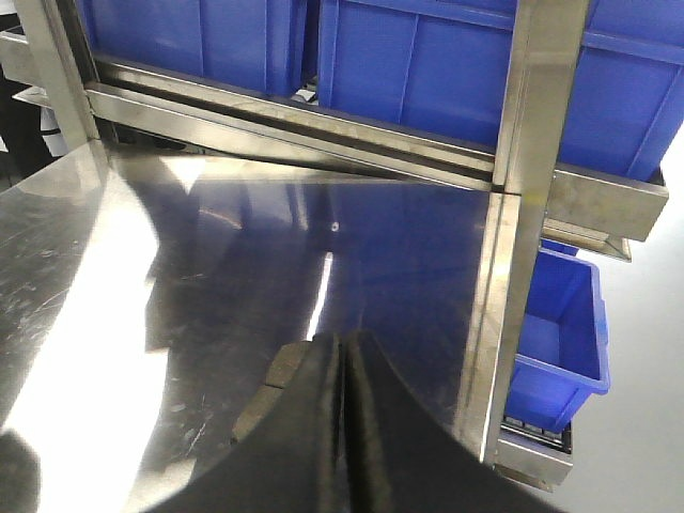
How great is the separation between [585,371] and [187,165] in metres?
0.809

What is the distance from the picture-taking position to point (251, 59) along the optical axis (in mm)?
739

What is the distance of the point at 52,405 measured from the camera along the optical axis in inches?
15.40

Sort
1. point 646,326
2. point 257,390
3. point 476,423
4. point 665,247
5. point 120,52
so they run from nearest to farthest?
point 476,423, point 257,390, point 120,52, point 646,326, point 665,247

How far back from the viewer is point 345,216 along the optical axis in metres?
0.598

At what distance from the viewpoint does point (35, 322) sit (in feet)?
1.521

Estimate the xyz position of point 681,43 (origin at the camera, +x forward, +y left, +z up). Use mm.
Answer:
(564, -361, 209)

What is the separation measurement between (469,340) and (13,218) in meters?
0.520

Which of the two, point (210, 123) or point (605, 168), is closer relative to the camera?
point (605, 168)

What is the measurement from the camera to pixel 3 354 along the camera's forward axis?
0.434 metres

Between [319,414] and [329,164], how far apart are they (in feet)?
2.056

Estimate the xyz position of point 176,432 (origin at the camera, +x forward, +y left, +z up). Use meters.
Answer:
(0.370, 0.115, -0.135)

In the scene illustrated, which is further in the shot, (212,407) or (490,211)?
(490,211)

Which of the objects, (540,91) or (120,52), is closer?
(540,91)

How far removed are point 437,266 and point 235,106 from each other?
39.2cm

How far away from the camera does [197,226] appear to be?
1.929ft

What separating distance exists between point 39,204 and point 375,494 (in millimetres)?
678

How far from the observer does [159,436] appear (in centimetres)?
36.7

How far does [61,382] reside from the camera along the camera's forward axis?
16.09 inches

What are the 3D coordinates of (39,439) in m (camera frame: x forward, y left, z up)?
(0.368, 0.209, -0.139)

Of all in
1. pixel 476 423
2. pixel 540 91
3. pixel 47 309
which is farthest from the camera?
pixel 540 91

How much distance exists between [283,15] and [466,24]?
0.237 meters

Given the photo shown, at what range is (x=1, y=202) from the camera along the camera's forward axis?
0.637 metres
